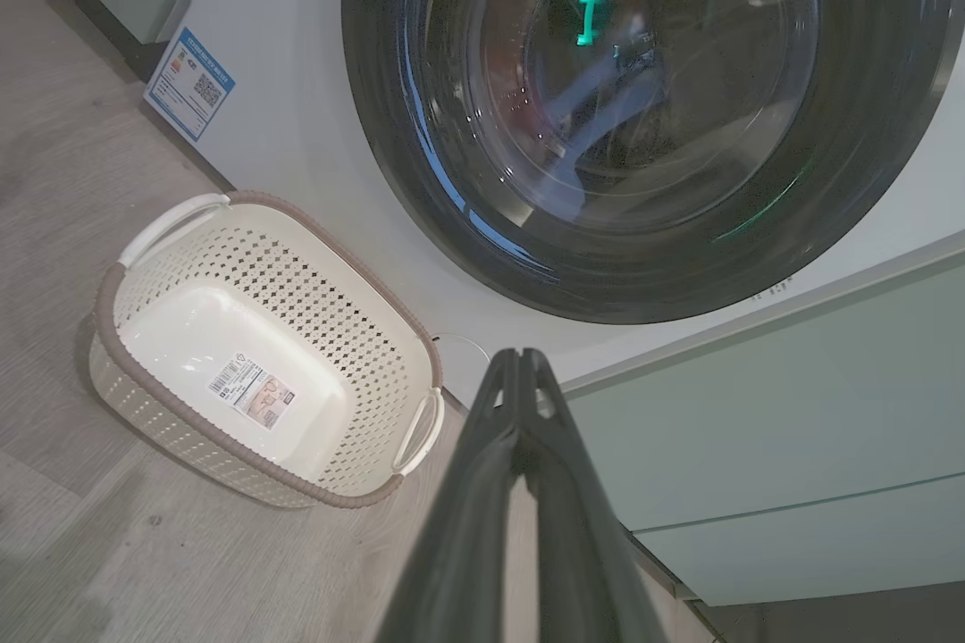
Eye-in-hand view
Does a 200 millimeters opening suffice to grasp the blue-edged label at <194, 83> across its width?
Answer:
Yes.
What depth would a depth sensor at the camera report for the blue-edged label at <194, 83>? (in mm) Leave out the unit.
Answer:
468
